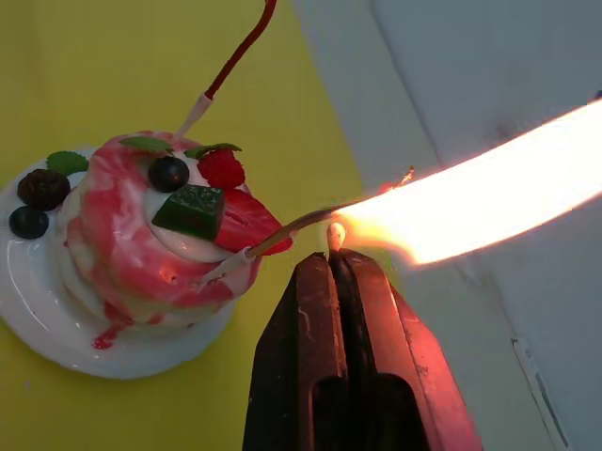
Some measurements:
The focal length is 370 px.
Taking depth into account, the burning match at pixel (335,234) and the spot at pixel (198,328) are 127 millimeters apart.
Taking depth into account, the spot at pixel (156,208) and the spot at pixel (9,301) are 75 millimeters apart.
Taking depth into account, the spot at pixel (557,408) and the spot at pixel (109,198) are 685 millimeters apart.
